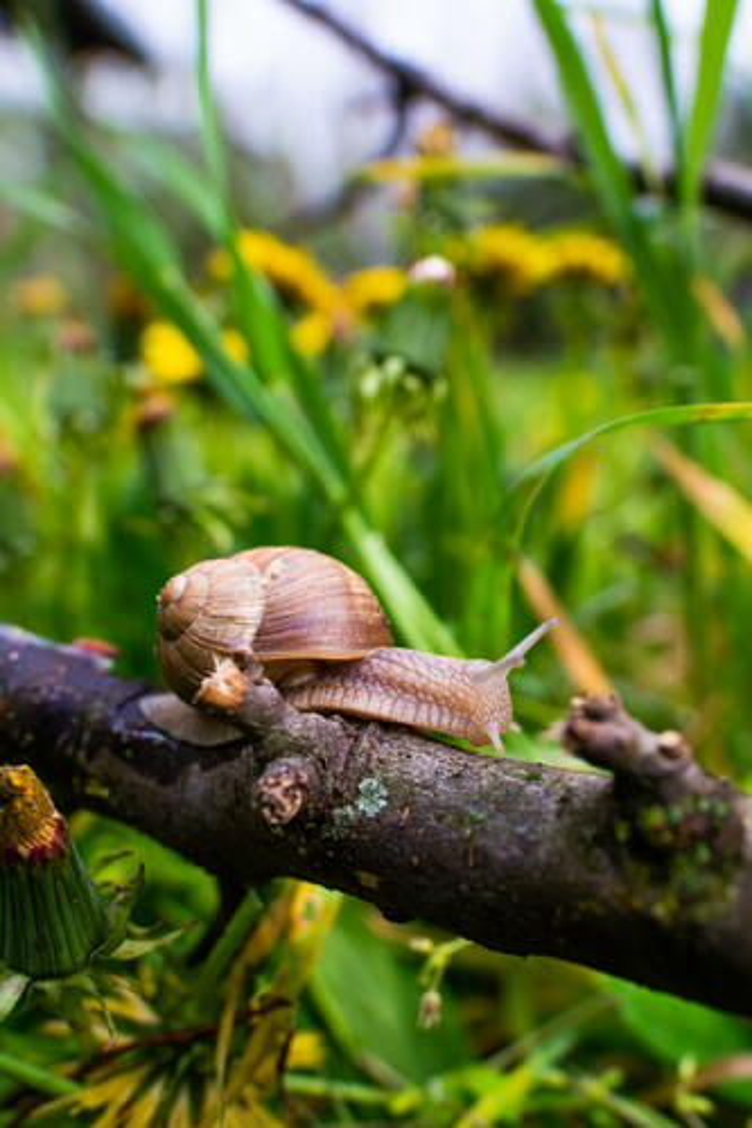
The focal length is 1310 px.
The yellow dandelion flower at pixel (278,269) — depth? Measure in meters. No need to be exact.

around 0.39 meters

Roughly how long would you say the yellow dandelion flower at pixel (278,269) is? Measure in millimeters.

around 39 millimeters

